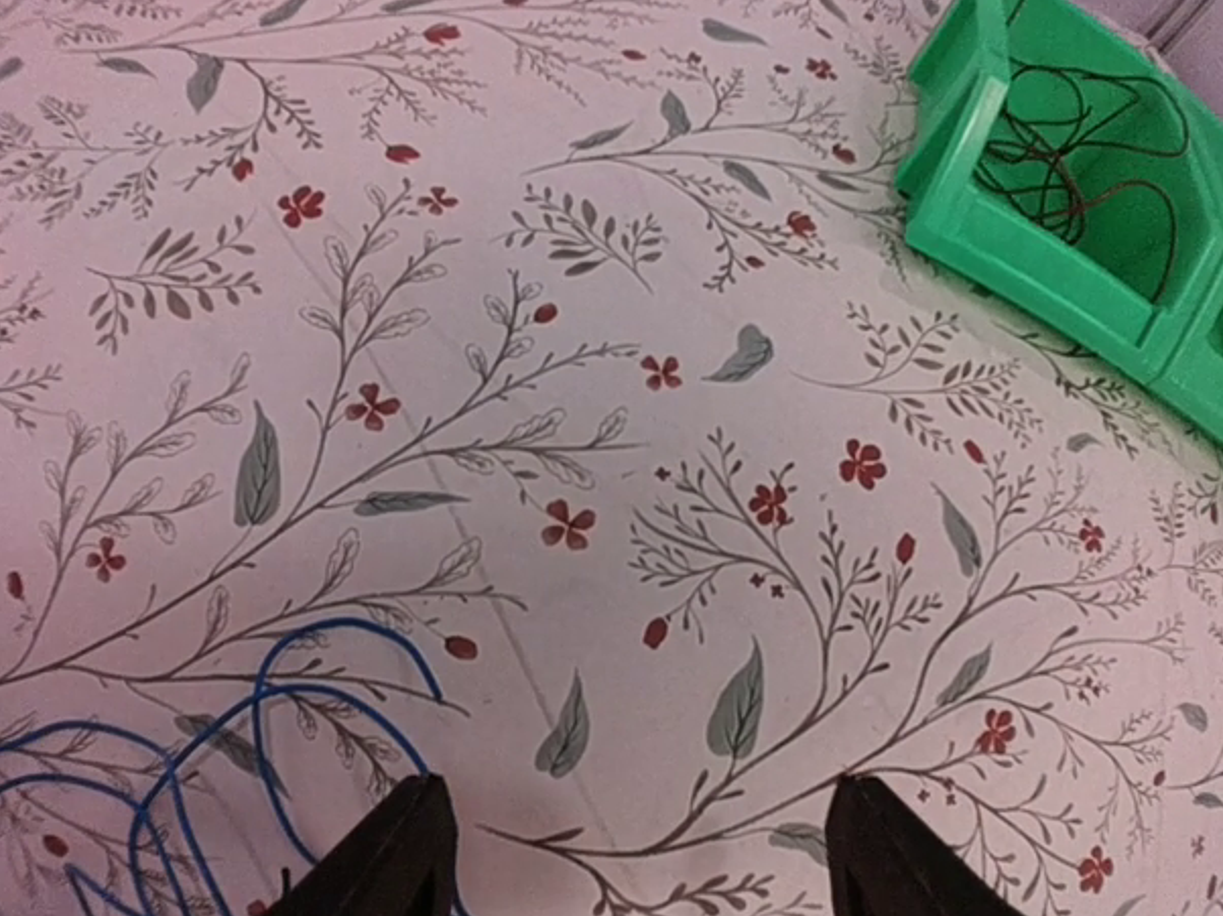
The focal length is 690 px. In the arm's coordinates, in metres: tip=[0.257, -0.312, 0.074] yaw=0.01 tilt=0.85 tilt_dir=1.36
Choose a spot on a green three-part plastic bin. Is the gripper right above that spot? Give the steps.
Green three-part plastic bin: at (1195, 317)
Where the gripper would land: (571, 777)
Offset right in the image ≈ 0.221 m
Offset up in the image ≈ 0.141 m
Image right, in the arm's axes = (cos(yaw), sin(yaw)) = (cos(0.01), sin(0.01)) = (1.000, 0.010)
Image up, in the arm's axes = (-sin(yaw), cos(yaw)) = (-0.010, 1.000)
Move = offset right · image right + offset up · image up = 0.221 · (1.000, 0.010) + 0.141 · (-0.010, 1.000) = (0.220, 0.143) m
New position = tip + move = (0.257, -0.312) + (0.220, 0.143) = (0.477, -0.169) m
Distance to move = √(0.220² + 0.143²) = 0.262 m
Lined up (within 0.02 m)? 0.262 ≥ 0.02, so no
